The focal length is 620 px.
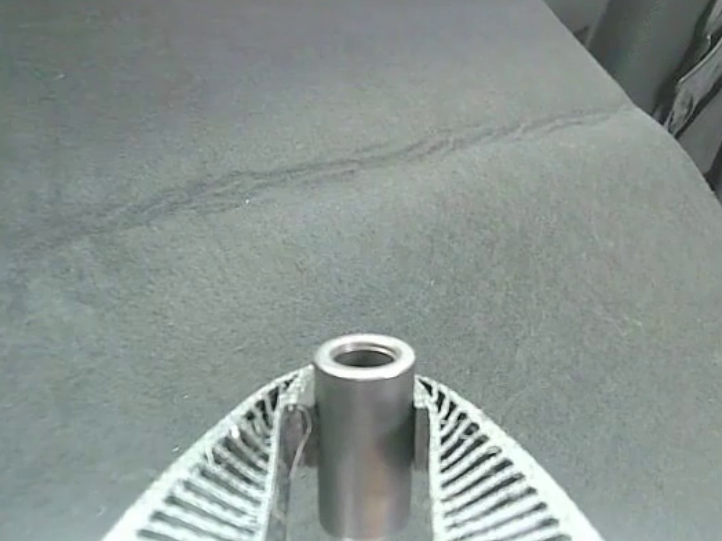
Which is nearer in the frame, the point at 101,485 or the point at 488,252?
the point at 101,485

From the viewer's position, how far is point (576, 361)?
12.89 inches

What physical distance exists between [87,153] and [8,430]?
13.5 centimetres

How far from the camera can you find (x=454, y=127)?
16.02 inches

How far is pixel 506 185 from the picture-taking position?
1.283 feet

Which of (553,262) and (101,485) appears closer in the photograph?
(101,485)

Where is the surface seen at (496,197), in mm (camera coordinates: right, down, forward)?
(83, -45, 381)

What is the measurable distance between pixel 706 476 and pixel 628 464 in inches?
1.93

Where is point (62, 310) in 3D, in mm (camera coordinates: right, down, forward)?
(-118, 16, 252)

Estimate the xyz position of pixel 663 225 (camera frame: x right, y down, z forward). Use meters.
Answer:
(0.207, -0.031, 0.424)

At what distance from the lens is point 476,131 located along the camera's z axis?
0.411 metres

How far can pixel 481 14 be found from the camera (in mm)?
501

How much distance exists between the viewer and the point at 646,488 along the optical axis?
29.8 centimetres

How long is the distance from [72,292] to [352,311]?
12.0 cm

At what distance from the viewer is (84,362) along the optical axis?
0.799 ft

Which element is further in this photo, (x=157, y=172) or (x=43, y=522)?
(x=157, y=172)

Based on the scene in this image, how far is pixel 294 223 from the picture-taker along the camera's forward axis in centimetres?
31.7

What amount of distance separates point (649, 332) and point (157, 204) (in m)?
0.278

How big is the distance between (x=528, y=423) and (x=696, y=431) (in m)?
0.106

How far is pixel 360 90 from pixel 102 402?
0.247 meters

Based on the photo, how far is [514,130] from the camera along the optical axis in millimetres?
427
